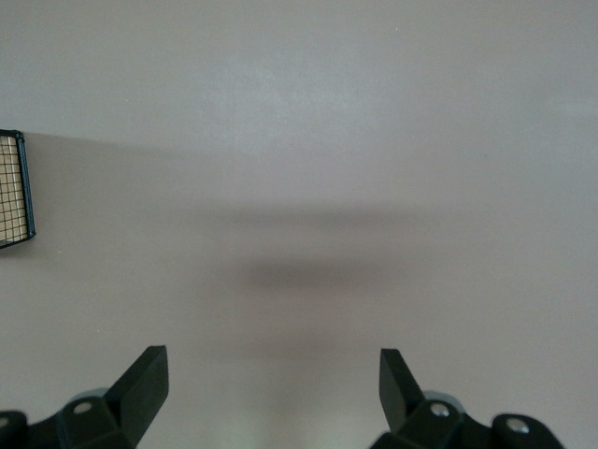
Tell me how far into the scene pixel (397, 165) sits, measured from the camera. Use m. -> 0.533 m
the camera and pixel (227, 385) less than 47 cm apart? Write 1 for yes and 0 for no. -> 0
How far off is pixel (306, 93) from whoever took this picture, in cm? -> 51.2 cm
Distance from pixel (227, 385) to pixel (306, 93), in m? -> 0.483 m
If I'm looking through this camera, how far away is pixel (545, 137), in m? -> 0.528 m
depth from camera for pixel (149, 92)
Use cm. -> 50.9 cm
